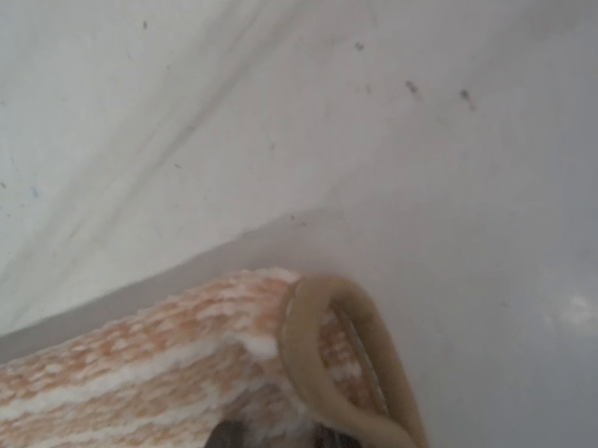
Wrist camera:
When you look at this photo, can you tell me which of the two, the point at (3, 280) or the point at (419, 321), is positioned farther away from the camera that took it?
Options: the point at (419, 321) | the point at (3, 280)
the point at (3, 280)
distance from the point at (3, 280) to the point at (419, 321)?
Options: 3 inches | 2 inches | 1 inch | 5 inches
5 inches
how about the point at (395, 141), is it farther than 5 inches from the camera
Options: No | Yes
No
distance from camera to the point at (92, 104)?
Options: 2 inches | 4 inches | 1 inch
4 inches
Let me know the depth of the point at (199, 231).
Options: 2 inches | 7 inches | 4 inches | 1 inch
4 inches
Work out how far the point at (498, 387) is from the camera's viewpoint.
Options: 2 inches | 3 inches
3 inches
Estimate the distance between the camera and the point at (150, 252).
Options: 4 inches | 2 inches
4 inches
